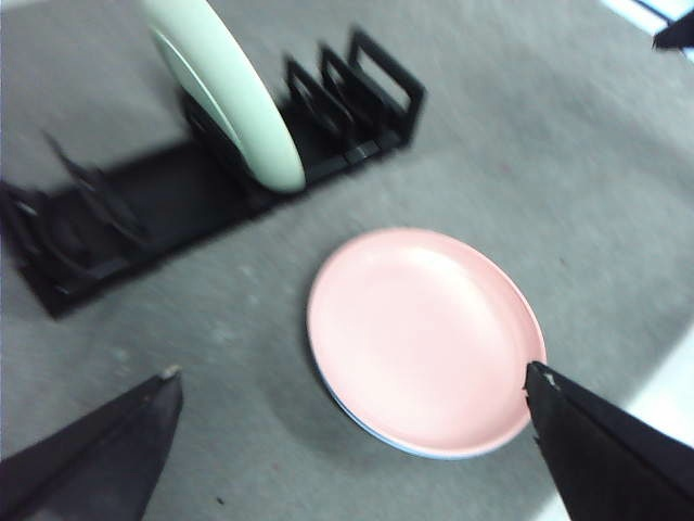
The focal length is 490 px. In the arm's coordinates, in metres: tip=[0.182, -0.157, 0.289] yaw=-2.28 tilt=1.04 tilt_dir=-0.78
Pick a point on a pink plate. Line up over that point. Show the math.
Pink plate: pixel (425, 335)
Where the gripper would land: below the image
Error right in the image ≈ 0.091 m
Error up in the image ≈ 0.167 m
Image right, in the arm's axes = (cos(yaw), sin(yaw)) = (cos(-2.28), sin(-2.28)) = (-0.651, -0.759)
Image up, in the arm's axes = (-sin(yaw), cos(yaw)) = (0.759, -0.651)
Move = error right × image right + error up × image up = 0.091 × (-0.651, -0.759) + 0.167 × (0.759, -0.651) = (0.068, -0.178) m
Goal = tip + move = (0.182, -0.157) + (0.068, -0.178) = (0.250, -0.335) m
Length of the move = √(0.068² + (-0.178)²) = 0.191 m
Lined up to begin with (within 0.02 m)? 0.191 ≥ 0.02, so no
